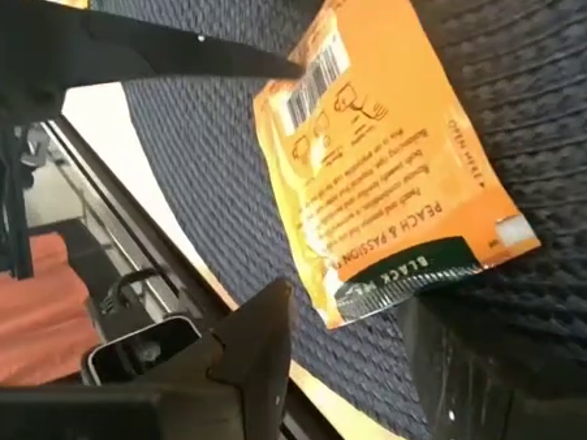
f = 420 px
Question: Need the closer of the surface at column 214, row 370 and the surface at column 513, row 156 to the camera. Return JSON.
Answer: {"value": "surface at column 214, row 370"}

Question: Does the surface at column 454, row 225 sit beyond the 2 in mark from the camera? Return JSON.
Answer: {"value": true}

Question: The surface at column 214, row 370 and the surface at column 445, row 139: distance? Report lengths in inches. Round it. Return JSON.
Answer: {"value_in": 3}

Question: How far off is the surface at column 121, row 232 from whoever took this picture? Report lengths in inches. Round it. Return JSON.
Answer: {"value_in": 10}

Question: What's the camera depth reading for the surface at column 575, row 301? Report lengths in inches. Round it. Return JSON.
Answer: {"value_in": 3}

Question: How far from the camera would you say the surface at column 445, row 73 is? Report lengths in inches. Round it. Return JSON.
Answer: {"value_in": 4}

